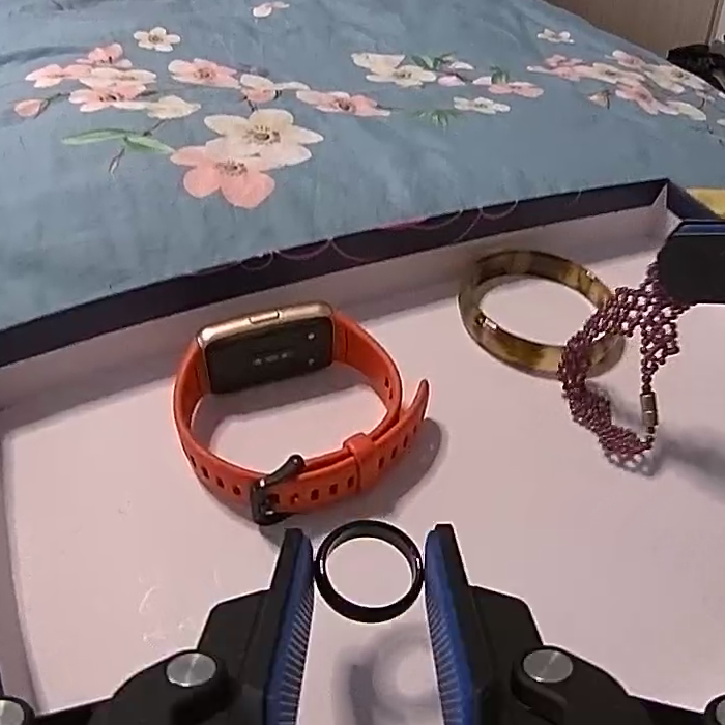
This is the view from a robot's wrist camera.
Prompt: Would a person carrying the tray at (712, 570) over to the orange watch have to move it toward the right or the left side of the photo?
Response: left

Prompt: Should the tray at (712, 570) go down or up in the frame in order to reach the orange watch?
Response: up

Prompt: Would the orange watch turn out too wide for fingers spreading to 0.093 m? Reply YES or NO.
Response: NO

